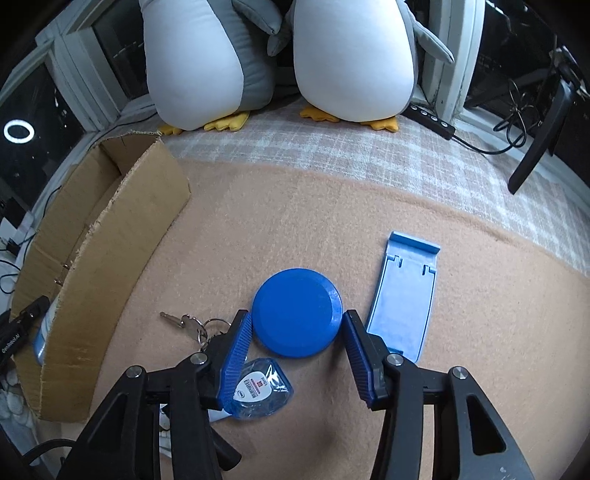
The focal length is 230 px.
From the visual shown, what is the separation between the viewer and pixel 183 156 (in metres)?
0.215

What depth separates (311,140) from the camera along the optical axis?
197mm

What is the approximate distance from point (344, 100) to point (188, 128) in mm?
190

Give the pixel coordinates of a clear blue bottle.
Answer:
[258, 391]

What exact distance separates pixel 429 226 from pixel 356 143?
0.342 ft

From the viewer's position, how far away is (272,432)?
0.100 meters

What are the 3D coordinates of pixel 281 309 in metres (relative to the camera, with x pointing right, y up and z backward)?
(-0.008, -0.027, -0.115)

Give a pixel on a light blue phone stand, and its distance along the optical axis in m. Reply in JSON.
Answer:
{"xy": [405, 295], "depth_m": 0.121}

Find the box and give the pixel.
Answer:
[96,266]

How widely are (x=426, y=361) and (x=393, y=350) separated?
0.081 ft

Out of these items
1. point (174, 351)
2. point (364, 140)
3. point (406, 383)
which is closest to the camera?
point (406, 383)

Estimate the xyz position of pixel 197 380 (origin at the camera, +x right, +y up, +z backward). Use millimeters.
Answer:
(-34, -43, -64)

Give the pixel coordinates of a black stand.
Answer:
(547,134)

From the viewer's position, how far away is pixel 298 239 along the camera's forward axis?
15.0cm

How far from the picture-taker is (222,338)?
91mm

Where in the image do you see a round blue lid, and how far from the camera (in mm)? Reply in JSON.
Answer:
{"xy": [296, 318], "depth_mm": 113}

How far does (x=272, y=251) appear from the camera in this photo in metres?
0.148

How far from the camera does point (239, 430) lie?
0.101 meters

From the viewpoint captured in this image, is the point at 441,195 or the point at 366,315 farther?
the point at 441,195

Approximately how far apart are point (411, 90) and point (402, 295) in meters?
0.191

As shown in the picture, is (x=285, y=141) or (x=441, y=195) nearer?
(x=441, y=195)

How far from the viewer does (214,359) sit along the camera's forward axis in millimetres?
77
